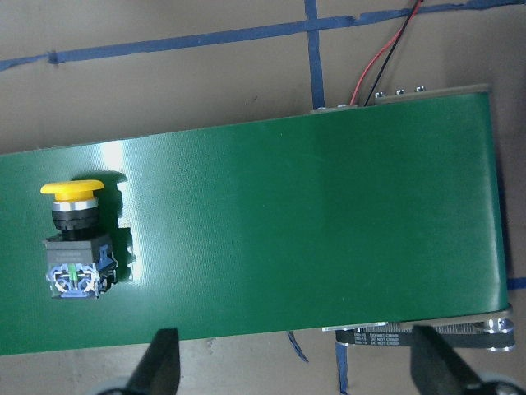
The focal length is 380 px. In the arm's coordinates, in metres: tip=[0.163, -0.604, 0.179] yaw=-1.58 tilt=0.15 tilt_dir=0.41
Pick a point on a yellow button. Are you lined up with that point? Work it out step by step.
Yellow button: at (68, 191)
Where the gripper would land: (291, 282)
Error right in the picture ≈ -0.150 m
Error up in the picture ≈ 0.068 m
Picture right, in the arm's axes = (cos(yaw), sin(yaw)) = (cos(-1.58), sin(-1.58)) = (-0.009, -1.000)
Picture up, in the arm's axes = (-sin(yaw), cos(yaw)) = (1.000, -0.009)
Move = error right × picture right + error up × picture up = -0.150 × (-0.009, -1.000) + 0.068 × (1.000, -0.009) = (0.069, 0.149) m
Target = tip + move = (0.163, -0.604) + (0.069, 0.149) = (0.232, -0.455) m
Length of the move = √(0.069² + 0.149²) = 0.164 m
Lined up (within 0.02 m)? 0.164 ≥ 0.02, so no
